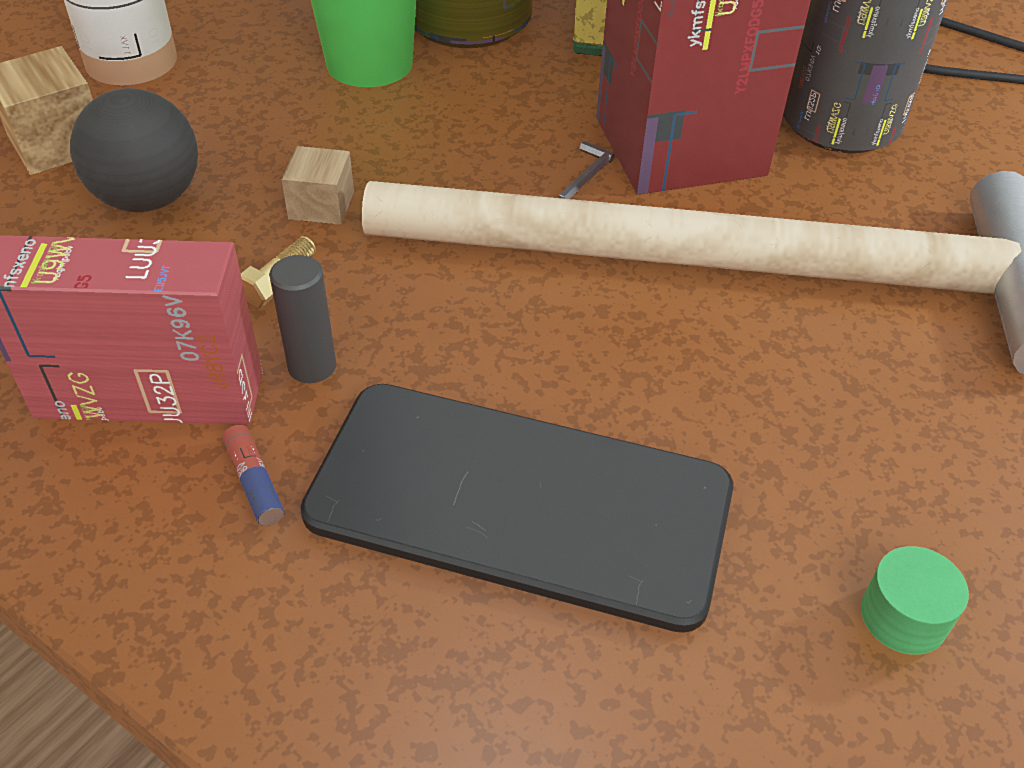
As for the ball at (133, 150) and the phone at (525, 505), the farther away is the ball.
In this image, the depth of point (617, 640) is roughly 0.367m.
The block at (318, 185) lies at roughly 0.495m from the camera.
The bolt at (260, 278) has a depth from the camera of 0.463m.
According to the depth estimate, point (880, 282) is 0.485m from the camera.
